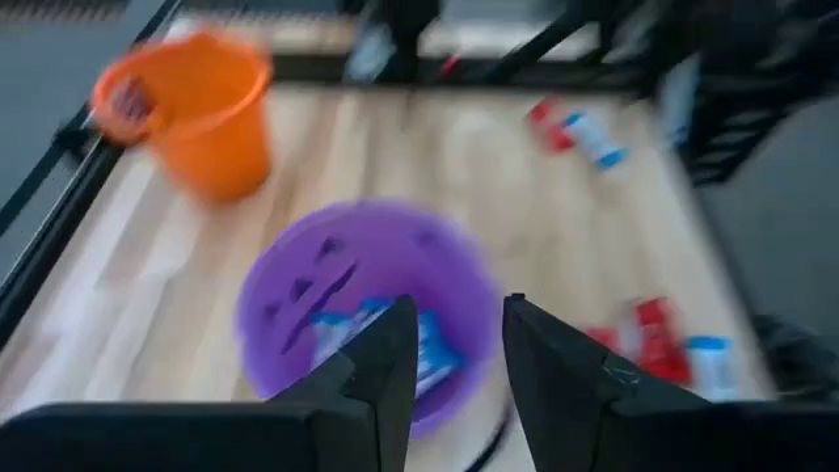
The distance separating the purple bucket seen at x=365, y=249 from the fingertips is 27.3 cm.
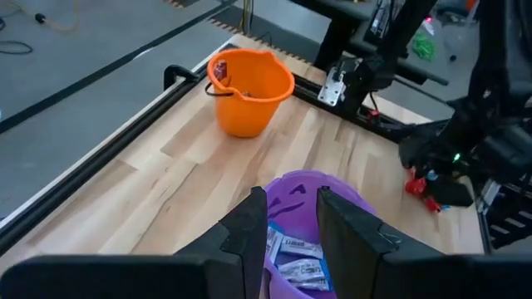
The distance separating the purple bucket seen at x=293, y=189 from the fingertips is 30.7 cm.
